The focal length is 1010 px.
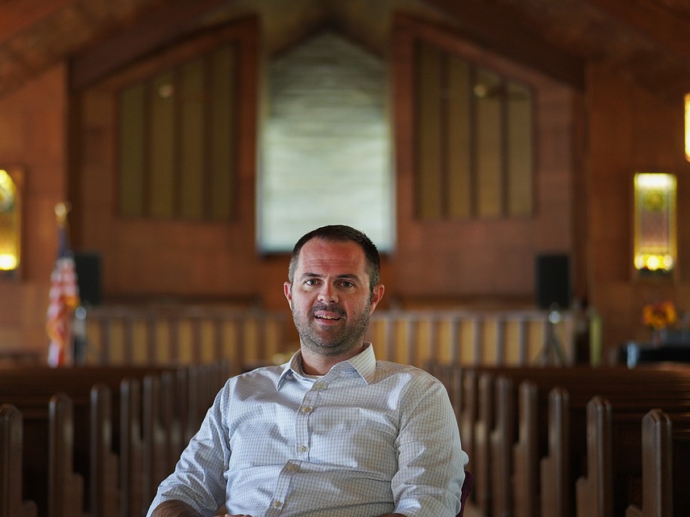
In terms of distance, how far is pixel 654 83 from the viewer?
39.9 ft

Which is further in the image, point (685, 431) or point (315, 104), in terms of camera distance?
point (315, 104)

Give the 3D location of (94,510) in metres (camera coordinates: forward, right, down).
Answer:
(4.13, -1.03, 1.04)

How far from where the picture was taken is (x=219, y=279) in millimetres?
13649

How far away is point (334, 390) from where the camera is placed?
7.85 feet

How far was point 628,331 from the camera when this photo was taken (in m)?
12.0

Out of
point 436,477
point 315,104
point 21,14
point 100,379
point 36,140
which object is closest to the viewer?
point 436,477

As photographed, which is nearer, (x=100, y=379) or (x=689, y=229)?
(x=100, y=379)

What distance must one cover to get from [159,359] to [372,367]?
874 centimetres

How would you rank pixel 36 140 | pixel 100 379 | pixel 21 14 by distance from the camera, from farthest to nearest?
pixel 36 140 → pixel 21 14 → pixel 100 379

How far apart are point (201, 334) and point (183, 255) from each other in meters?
2.73

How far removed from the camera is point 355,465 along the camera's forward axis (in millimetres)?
2297

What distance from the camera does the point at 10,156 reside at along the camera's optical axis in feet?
39.9

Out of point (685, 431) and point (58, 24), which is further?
point (58, 24)

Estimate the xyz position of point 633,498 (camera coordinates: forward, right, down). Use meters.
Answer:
(3.54, 1.00, 0.83)

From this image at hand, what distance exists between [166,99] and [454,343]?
205 inches

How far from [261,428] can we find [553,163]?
11.0m

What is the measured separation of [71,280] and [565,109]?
6441mm

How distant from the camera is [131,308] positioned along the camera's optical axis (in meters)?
11.1

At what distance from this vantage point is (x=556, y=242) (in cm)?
1281

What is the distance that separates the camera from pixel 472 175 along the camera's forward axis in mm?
13482

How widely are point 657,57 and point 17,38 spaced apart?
6976mm

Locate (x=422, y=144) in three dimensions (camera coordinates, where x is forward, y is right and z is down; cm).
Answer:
(1378, 105, -154)
